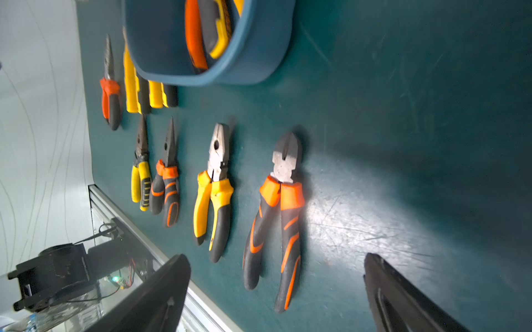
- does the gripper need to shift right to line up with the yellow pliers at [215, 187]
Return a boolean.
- False
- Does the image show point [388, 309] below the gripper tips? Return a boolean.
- True.
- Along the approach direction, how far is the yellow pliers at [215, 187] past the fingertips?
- Something like 11.1 centimetres.
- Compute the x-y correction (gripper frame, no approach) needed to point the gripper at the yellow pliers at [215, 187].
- It's 6.5 centimetres left and 2.9 centimetres down in the gripper's frame.
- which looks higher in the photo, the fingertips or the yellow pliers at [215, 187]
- In the photo, the yellow pliers at [215, 187] appears higher than the fingertips.
